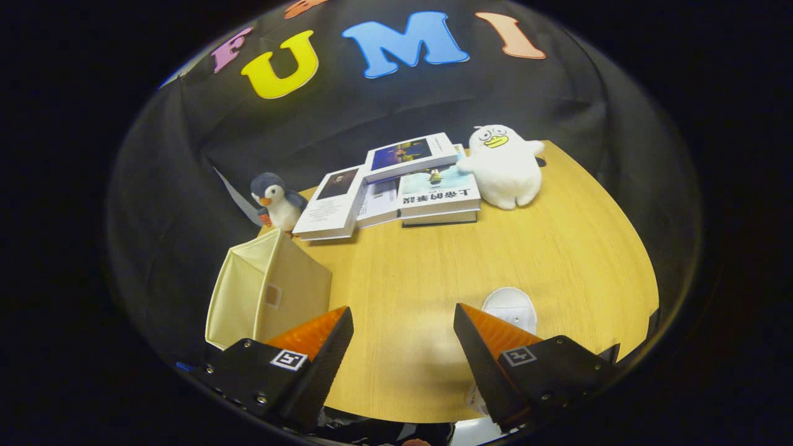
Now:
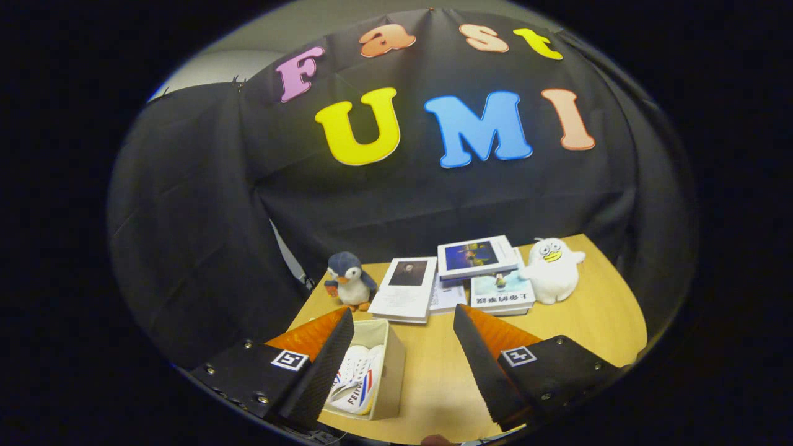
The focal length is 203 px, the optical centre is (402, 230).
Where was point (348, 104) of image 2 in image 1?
[269, 53]
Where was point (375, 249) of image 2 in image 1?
[316, 175]
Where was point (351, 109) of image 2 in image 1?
[272, 56]
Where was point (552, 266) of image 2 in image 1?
[499, 154]
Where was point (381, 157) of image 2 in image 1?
[303, 83]
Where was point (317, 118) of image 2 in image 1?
[243, 72]
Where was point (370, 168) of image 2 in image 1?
[294, 97]
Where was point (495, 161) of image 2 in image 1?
[426, 66]
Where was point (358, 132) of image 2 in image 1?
[279, 70]
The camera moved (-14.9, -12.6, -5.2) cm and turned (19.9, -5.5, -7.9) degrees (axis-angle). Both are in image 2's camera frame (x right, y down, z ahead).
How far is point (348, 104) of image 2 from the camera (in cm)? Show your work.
Match in image 1: (269, 53)
Lens distortion: too large to triangulate
Depth ≈ 63.4 cm
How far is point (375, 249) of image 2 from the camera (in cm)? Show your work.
Match in image 1: (316, 175)
Lens distortion: too large to triangulate
Depth ≈ 94.8 cm
